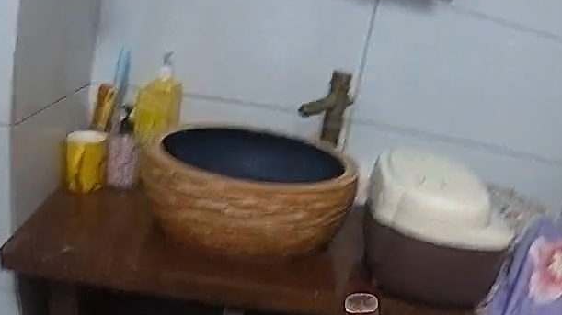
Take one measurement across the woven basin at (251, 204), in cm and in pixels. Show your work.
Real size ≈ 36.2 cm
Edge pixels: (138, 179), (351, 206)
Size in pixels = sqrt((351 - 138)^2 + (206 - 179)^2) = 215 px
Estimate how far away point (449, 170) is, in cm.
95.7
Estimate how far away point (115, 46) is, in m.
1.089
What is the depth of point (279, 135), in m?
1.140
